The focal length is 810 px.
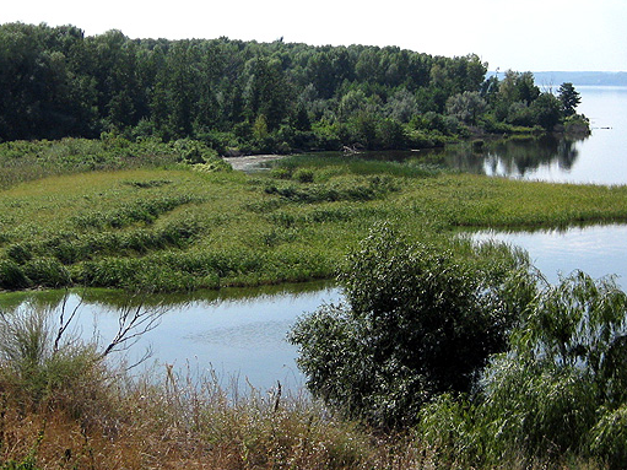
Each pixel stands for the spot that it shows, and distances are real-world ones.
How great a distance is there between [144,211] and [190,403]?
76.2 feet

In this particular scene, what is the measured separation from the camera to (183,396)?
952 centimetres

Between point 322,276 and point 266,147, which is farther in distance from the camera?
point 266,147

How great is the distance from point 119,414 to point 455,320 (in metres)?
7.73

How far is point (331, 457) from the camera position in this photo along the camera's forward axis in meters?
8.06

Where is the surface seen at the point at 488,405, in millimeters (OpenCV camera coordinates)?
(2413, 2355, 11400)

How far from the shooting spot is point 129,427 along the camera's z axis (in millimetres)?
7499

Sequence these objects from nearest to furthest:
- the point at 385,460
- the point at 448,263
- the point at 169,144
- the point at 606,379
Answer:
the point at 385,460, the point at 606,379, the point at 448,263, the point at 169,144

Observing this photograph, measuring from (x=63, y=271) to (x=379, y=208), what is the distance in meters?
15.4

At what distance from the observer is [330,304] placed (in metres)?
16.5

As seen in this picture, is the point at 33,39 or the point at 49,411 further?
the point at 33,39

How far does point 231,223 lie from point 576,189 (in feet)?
65.2

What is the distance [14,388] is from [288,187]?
3111 centimetres

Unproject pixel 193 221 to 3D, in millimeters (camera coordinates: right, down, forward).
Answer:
(-4516, -507, 30249)

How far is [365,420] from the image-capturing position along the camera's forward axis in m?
11.4

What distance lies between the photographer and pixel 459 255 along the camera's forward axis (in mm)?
24710

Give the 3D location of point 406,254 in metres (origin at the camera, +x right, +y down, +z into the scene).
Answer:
(1.67, 0.35, 14.78)

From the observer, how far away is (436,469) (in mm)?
7040

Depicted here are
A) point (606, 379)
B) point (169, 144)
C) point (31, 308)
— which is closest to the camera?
point (31, 308)

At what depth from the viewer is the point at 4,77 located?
67.3 m

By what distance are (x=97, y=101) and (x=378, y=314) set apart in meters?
65.5

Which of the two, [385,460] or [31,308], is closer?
[385,460]

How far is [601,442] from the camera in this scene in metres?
10.1
